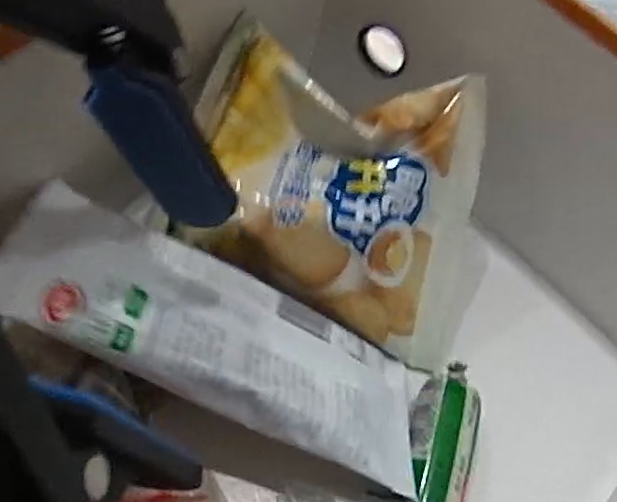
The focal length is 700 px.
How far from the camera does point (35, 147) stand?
203mm

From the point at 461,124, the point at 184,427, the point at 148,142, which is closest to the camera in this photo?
the point at 148,142

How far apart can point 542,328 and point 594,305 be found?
0.02 meters

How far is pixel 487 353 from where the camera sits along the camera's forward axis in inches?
10.34

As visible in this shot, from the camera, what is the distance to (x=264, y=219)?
22.3 cm

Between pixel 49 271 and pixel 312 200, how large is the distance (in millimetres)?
85

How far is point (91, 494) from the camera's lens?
11.4cm

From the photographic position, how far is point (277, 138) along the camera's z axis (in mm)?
230

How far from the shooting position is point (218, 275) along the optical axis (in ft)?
0.70

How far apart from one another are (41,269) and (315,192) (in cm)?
8.9

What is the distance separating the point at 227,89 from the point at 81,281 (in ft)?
0.29

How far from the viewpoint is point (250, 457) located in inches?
8.47

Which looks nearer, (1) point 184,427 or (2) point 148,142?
(2) point 148,142

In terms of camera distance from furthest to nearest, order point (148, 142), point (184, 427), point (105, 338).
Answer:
point (184, 427)
point (105, 338)
point (148, 142)

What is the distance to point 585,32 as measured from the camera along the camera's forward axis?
205 millimetres

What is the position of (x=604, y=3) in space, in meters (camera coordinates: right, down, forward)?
(0.541, -0.497, 1.197)

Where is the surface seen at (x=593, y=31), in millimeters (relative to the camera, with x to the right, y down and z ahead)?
(87, -73, 203)

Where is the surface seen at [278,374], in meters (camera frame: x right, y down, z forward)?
(-0.009, 0.035, 0.199)

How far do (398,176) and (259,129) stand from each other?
0.157ft

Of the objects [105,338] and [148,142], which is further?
[105,338]

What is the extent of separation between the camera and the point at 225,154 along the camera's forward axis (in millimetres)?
225

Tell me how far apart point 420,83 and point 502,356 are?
0.363 feet
